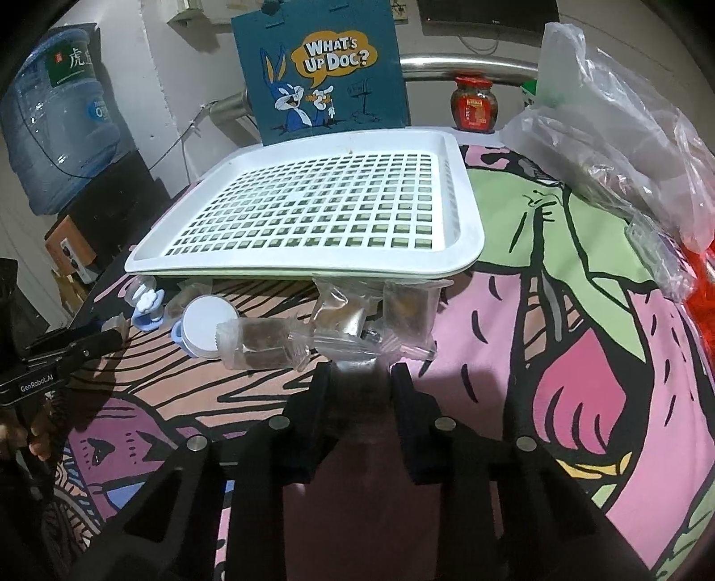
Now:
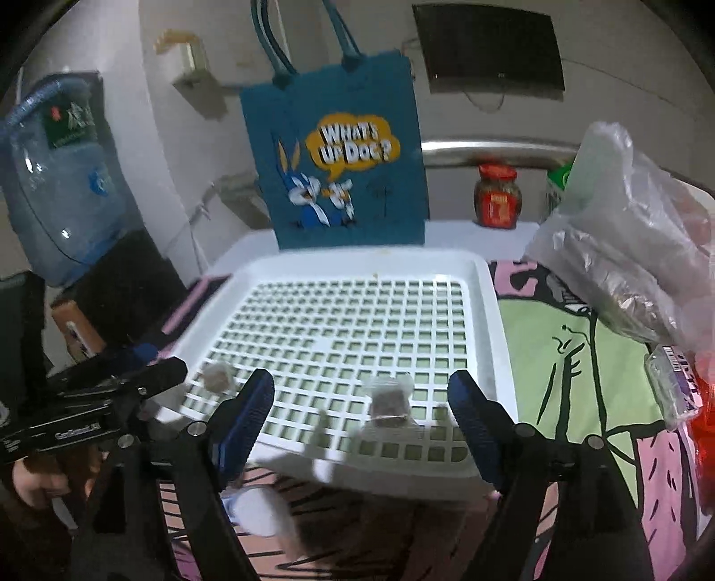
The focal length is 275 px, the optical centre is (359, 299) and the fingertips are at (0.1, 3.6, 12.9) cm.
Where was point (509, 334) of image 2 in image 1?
[477, 190]
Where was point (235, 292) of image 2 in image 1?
[219, 177]
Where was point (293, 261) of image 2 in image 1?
[274, 149]
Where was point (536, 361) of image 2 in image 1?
[505, 208]
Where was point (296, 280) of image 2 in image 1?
[277, 164]
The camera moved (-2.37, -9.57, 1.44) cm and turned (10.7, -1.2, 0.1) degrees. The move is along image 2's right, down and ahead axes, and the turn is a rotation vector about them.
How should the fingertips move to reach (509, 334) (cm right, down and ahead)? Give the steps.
Same point in image 1: (477, 190)
Lens distortion: too large to triangulate
Depth by eye ≈ 23.7 cm
Right of the camera ≈ 14.5 cm
Down from the camera ≈ 3.3 cm
Offset = (right, down, depth) − fingertips = (14.5, 3.3, 23.7) − (0.1, 3.6, 12.9) = (14.4, -0.3, 10.8) cm
Between the fingers? no
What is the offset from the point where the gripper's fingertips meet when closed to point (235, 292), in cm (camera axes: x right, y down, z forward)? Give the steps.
Same point in image 1: (219, 177)
Lens distortion: too large to triangulate
Depth by eye ≈ 33.5 cm
Right of the camera ≈ -16.3 cm
Down from the camera ≈ -1.0 cm
Offset = (right, down, depth) − fingertips = (-16.3, -1.0, 33.5) − (0.1, 3.6, 12.9) = (-16.4, -4.6, 20.6) cm
Between the fingers? no
